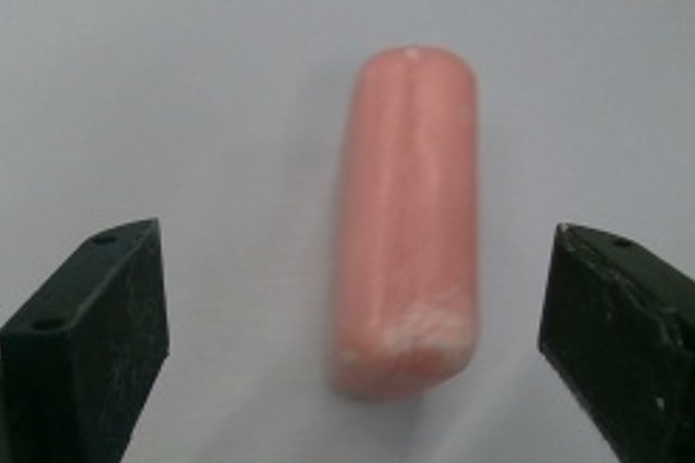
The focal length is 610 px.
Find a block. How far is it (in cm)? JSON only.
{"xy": [402, 238], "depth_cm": 12.7}
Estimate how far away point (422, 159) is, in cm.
13.3
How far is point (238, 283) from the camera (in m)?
0.177
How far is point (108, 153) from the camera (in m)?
0.188
